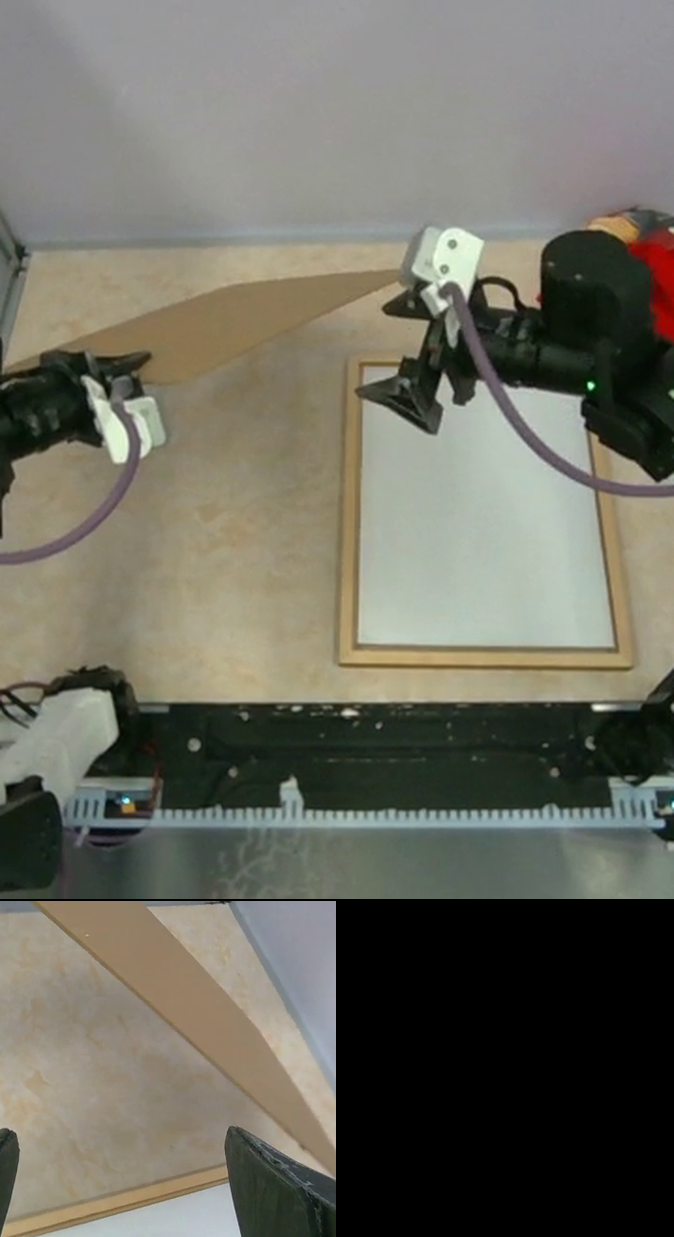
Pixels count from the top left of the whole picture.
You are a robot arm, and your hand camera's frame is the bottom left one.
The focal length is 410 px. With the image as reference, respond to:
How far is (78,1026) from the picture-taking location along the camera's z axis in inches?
23.89

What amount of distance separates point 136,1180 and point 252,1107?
0.217 metres

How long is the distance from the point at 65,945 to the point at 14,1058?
0.234m

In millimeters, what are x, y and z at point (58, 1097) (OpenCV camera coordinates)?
(-148, 39, 542)

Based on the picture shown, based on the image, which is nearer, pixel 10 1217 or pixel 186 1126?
pixel 10 1217

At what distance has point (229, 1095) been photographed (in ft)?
2.057

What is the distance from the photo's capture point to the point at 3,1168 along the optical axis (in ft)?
0.415

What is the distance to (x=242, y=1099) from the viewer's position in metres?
0.631

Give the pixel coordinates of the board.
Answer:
(157, 976)

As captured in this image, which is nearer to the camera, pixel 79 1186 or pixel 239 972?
pixel 79 1186

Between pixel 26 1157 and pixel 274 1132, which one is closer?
pixel 26 1157

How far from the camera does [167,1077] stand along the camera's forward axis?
611 millimetres

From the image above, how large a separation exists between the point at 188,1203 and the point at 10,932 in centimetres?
50.4

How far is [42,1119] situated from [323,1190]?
0.474 m

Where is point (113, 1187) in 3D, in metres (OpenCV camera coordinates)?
(-0.069, 0.148, 0.506)

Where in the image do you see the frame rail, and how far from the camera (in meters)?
[128, 1202], 0.495 meters

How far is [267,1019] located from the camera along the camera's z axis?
2.387ft

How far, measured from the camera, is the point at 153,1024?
0.650 meters

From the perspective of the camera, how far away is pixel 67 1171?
1.634 feet
